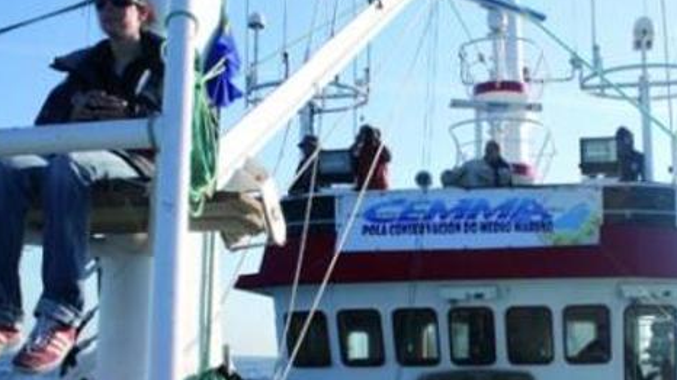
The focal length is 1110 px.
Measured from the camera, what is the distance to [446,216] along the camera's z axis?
12515 millimetres

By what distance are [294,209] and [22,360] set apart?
993 cm

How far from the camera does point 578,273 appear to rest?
11937 mm

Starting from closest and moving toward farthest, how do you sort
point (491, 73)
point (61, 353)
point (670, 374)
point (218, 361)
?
point (61, 353)
point (218, 361)
point (670, 374)
point (491, 73)

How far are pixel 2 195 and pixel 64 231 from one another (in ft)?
0.87

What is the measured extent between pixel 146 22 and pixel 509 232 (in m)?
8.59

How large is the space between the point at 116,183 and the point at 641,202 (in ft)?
31.2

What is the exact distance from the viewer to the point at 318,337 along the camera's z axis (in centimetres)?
1320

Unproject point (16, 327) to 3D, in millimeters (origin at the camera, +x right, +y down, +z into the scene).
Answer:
(-997, 429, 3548)

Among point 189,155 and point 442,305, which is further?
point 442,305

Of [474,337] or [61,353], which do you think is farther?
[474,337]

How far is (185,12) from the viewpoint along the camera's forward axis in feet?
10.0

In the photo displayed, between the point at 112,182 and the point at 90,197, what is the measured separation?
9 cm

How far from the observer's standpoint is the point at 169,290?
2.84 metres

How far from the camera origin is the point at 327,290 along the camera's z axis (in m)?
13.1

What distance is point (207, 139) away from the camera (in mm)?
3370

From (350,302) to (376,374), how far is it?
35.4 inches

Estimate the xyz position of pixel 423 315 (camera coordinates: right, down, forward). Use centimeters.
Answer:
(97, 144, 1268)

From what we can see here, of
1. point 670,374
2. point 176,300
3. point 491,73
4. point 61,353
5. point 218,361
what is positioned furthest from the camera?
point 491,73

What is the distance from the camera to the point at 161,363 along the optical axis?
2845 millimetres

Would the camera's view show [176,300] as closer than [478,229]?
Yes

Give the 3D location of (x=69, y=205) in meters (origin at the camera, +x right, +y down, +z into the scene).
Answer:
(-0.84, 0.05, 3.57)

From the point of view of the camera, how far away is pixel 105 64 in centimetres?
413
